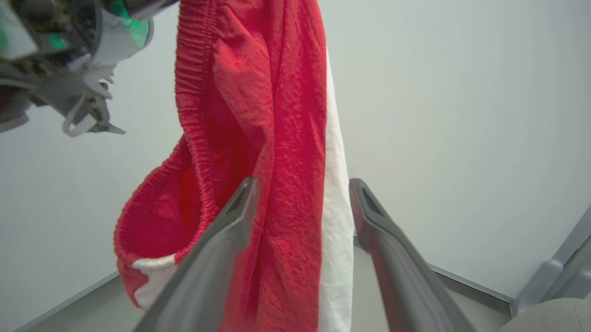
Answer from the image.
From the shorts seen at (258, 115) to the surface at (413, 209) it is 65.6 centimetres.
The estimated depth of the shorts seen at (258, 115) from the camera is 12.7 centimetres.
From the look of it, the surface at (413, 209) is 65.2 centimetres from the camera.
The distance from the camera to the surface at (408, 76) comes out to 55.0 centimetres.
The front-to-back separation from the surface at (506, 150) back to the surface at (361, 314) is 10.0 centimetres.
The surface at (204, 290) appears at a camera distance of 6.2 centimetres.
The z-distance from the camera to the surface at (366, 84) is 60.8 centimetres.
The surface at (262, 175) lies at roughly 12.9 centimetres from the camera.
